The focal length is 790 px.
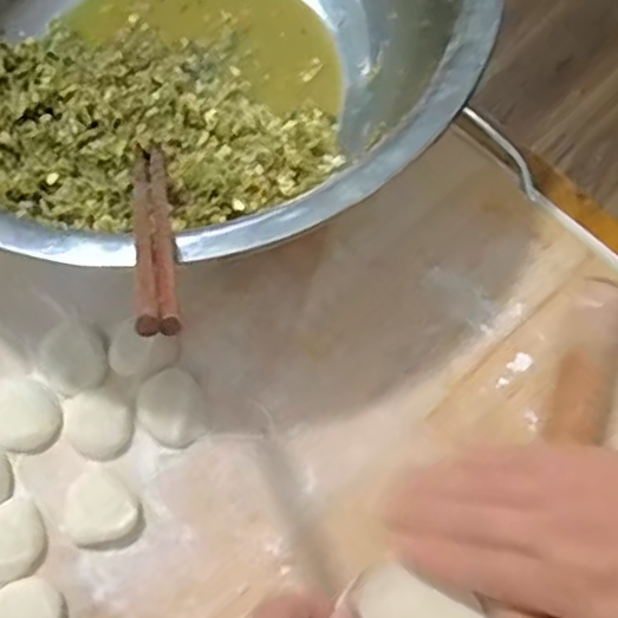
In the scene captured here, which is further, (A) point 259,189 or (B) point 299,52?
(B) point 299,52

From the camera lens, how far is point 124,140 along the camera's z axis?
46.3 cm

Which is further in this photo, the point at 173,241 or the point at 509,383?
the point at 509,383

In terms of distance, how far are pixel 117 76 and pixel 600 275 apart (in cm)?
30.9

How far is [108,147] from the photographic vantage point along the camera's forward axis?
0.460 metres

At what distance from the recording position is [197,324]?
43.9cm

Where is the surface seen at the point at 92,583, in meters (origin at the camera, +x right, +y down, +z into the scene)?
(-0.107, 0.135, 0.397)

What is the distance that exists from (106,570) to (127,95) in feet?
0.876

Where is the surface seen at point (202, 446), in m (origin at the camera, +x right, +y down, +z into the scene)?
(-0.056, 0.071, 0.419)

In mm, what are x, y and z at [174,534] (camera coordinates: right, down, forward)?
(-68, 113, 405)

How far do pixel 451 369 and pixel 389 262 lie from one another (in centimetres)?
7.3

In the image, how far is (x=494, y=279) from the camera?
46.1cm

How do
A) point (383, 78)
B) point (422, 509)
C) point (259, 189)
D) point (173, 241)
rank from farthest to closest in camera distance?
point (383, 78), point (259, 189), point (422, 509), point (173, 241)

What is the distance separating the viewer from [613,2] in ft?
4.113

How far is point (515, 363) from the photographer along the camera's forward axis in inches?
17.38

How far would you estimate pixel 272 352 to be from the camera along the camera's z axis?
0.439 meters

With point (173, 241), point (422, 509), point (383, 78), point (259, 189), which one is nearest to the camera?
point (173, 241)

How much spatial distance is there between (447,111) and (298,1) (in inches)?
8.44

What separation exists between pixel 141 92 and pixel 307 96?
0.106 m

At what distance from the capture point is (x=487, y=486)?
0.388m

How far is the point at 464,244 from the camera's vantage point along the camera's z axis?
469 millimetres

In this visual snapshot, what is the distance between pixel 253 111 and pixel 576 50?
910mm

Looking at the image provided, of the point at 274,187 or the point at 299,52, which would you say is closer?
the point at 274,187
